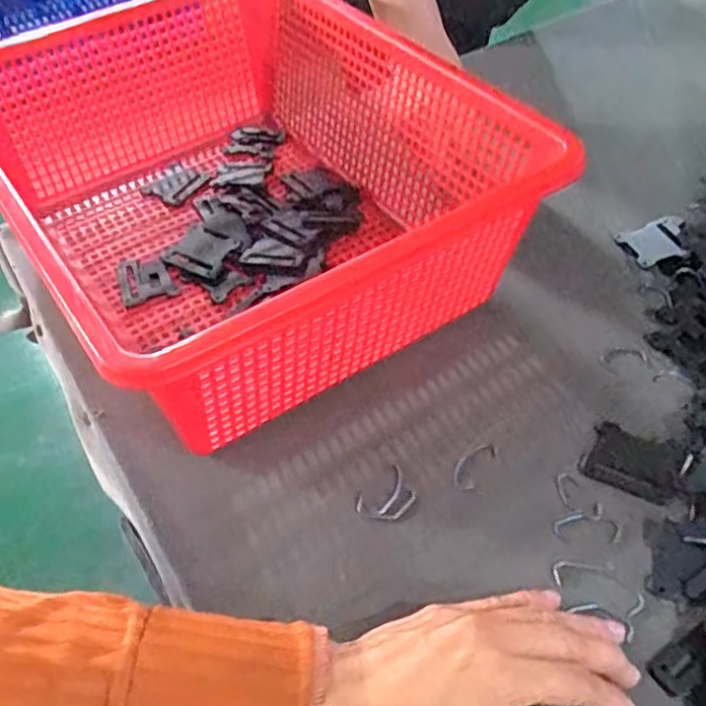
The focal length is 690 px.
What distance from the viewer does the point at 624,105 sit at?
0.689m

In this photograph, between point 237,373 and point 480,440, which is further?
point 480,440

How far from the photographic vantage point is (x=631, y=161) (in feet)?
2.048

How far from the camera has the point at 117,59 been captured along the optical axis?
579 millimetres

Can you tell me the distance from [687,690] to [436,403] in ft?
0.667

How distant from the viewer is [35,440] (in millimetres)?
1231

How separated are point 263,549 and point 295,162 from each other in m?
0.382

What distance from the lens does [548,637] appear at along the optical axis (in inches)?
12.49

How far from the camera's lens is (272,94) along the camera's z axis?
66.4cm

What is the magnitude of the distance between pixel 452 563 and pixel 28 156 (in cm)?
47.0

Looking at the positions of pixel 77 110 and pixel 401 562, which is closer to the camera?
pixel 401 562

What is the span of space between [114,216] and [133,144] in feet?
0.272

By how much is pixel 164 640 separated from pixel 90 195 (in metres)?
0.435

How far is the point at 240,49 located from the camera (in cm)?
63.8

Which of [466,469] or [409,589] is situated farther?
[466,469]

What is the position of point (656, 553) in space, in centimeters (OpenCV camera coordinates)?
(16.5, 11.0, 38.4)

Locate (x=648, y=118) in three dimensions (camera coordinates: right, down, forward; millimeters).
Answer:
(273, -217, 674)

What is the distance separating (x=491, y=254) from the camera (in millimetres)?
448

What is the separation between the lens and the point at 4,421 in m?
1.245

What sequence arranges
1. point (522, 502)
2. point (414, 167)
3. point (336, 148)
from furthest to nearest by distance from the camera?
point (336, 148), point (414, 167), point (522, 502)

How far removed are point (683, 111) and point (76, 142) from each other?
557 millimetres

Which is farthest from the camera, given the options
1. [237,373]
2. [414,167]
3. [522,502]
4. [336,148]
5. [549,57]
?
[549,57]

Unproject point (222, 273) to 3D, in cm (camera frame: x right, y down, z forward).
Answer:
(-10.1, -6.1, 52.9)
